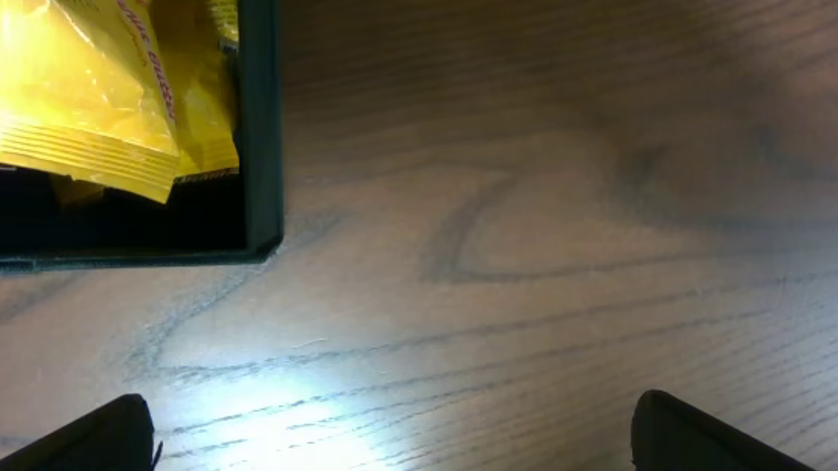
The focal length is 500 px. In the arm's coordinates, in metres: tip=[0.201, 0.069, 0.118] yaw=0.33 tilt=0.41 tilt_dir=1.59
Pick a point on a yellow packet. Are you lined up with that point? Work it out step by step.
Yellow packet: pixel (38, 92)
Going straight down, the gripper lands at: (347, 314)
Gap right in the image ~ -0.075 m
Gap up in the image ~ 0.070 m
Image right, in the arm's axes = (cos(yaw), sin(yaw)) = (cos(0.33), sin(0.33)) = (0.946, 0.324)
Image up, in the arm's axes = (-sin(yaw), cos(yaw)) = (-0.324, 0.946)
Move = gap right * image right + gap up * image up = -0.075 * (0.946, 0.324) + 0.070 * (-0.324, 0.946) = (-0.094, 0.042) m
New position = tip + move = (0.201, 0.069) + (-0.094, 0.042) = (0.107, 0.111) m
Distance to move = sqrt((-0.094)**2 + 0.042**2) = 0.103 m
Lined up (within 0.02 m)? 0.103 >= 0.02, so no
